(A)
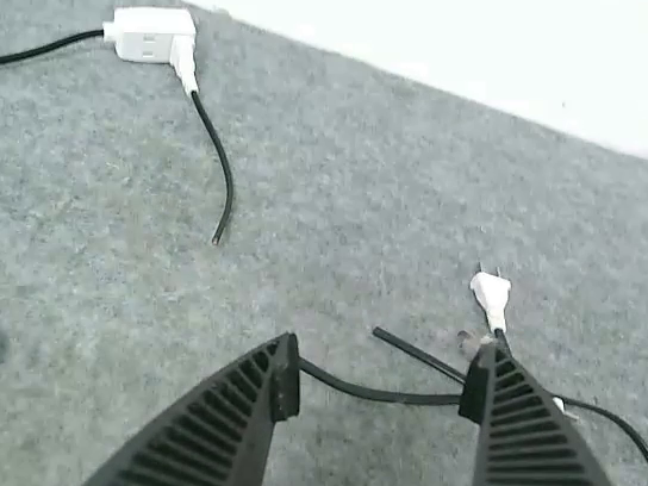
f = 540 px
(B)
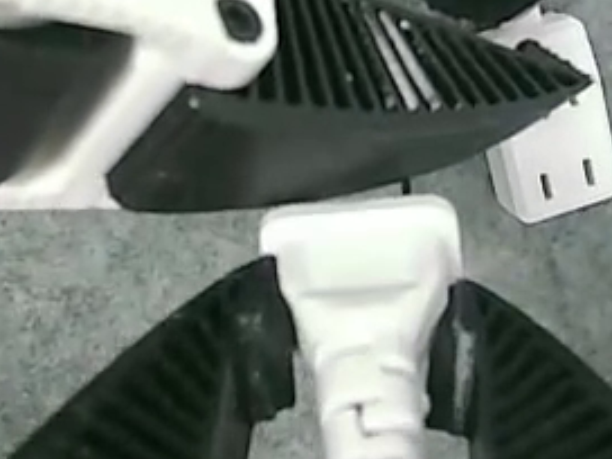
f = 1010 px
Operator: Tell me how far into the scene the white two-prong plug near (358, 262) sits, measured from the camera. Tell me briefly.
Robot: Close to 12.4 centimeters.
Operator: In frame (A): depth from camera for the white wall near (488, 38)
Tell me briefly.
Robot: 43.7 centimeters or so.
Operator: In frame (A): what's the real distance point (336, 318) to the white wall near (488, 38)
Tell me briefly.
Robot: My estimate is 28.7 centimeters.
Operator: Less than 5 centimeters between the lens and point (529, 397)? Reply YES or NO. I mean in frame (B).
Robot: NO
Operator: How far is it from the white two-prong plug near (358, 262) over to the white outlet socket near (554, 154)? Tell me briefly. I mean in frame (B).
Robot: Approximately 14.5 centimeters.
